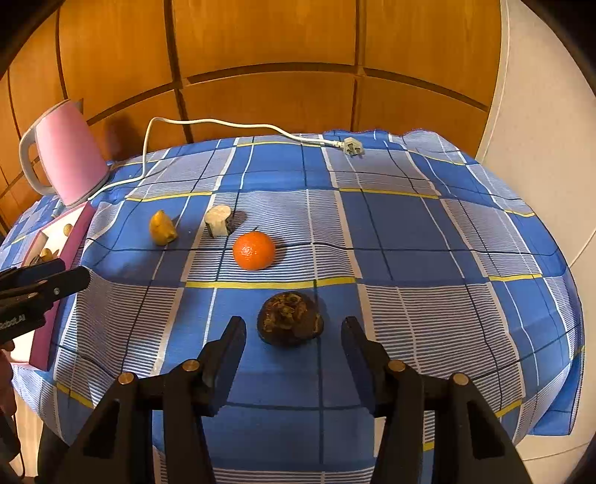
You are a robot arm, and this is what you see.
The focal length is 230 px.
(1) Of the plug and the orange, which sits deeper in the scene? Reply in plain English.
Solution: The plug is further away.
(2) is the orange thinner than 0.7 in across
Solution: No.
